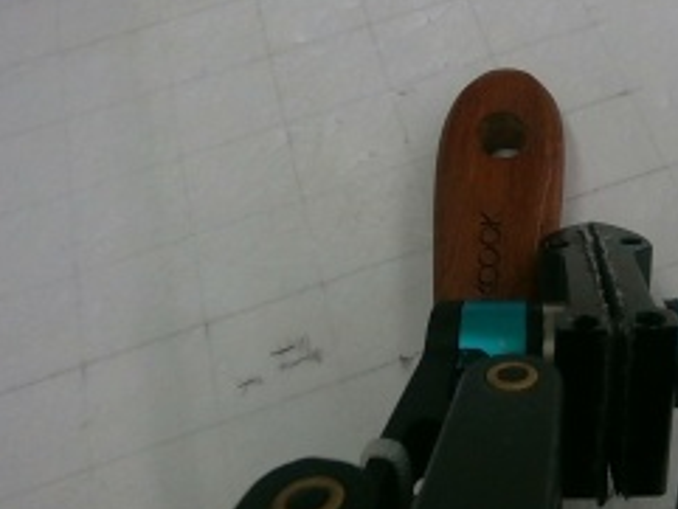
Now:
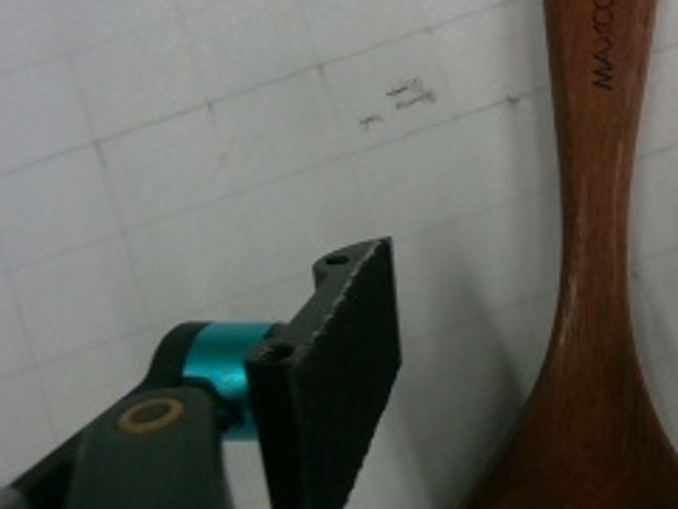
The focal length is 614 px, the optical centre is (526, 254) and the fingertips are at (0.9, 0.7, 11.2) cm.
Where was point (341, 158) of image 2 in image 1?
[212, 427]
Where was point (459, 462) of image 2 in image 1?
out of view
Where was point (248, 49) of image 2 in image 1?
[137, 306]
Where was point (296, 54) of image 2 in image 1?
[184, 311]
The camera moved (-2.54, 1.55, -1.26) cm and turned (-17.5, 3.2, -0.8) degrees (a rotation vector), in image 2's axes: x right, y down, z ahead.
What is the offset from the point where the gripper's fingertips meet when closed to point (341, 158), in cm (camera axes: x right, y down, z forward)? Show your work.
Match in image 1: (212, 427)
Lens distortion: small
Corrected for the turn = (212, 427) rotated by (17.5, -3.2, 0.8) degrees = (179, 233)
Shift in x = 179 - 341 = -162 px
Pixels from centre = 179 - 526 = -347 px
Depth = (focal length × move right - pixels from centre × move ahead) / shift = (614 × (-2.54) - (-347) × (-1.26)) / (-162) = (-1559.56 - 437.22) / (-162) = -1996.78 / (-162) = 12.3 cm
Right of the camera = (x - centre x) × depth / focal length = (341 - 526) × 12.3 / 614 = -3.7 cm
Down from the camera = (y - centre y) × depth / focal length = (158 - 254) × 12.3 / 614 = -1.9 cm
Offset = (right, down, depth) - fingertips = (-3.7, -1.9, 12.3) - (0.9, 0.7, 11.2) = (-4.6, -2.6, 1.1) cm
If I closed now, would that point be between the fingertips? no
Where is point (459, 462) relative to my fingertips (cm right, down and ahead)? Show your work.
Match in image 1: out of view, so can't triangulate
Depth ≈ 11.8 cm
Right of the camera = (x - centre x) × depth / focal length = (459 - 526) × 11.8 / 614 = -1.3 cm
Down from the camera = (y - centre y) × depth / focal length = (462 - 254) × 11.8 / 614 = 4.0 cm
Offset = (right, down, depth) - fingertips = (-1.3, 4.0, 11.8) - (0.9, 0.7, 11.2) = (-2.2, 3.3, 0.6) cm
If I closed now, would that point be between the fingertips? no
